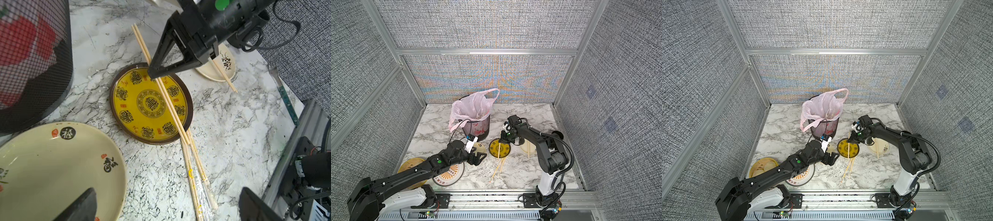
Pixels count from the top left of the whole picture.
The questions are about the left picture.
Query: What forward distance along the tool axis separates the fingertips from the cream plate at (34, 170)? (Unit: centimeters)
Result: about 6.7 cm
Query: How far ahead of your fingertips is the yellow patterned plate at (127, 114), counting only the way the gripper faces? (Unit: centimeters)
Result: about 15.7 cm
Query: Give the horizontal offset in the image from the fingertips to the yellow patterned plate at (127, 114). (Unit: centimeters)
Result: 6.0 cm left
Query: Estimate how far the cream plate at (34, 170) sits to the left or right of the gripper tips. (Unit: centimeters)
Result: 15.3 cm left
